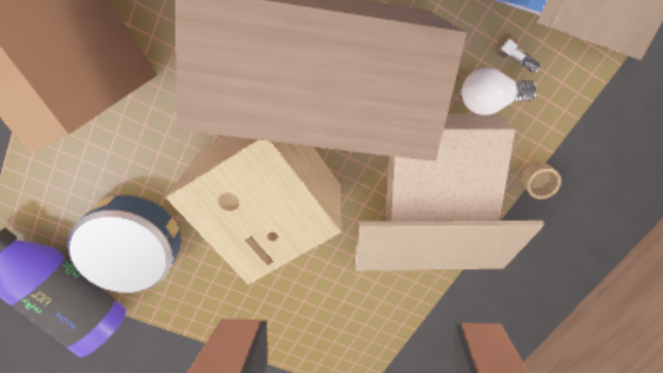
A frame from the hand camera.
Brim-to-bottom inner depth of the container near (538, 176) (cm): 1.4 centimetres
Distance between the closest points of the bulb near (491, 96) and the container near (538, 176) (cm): 6.5 centimetres
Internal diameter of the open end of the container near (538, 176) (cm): 2.5 centimetres
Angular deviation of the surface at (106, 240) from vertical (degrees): 90 degrees
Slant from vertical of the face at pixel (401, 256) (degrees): 57 degrees
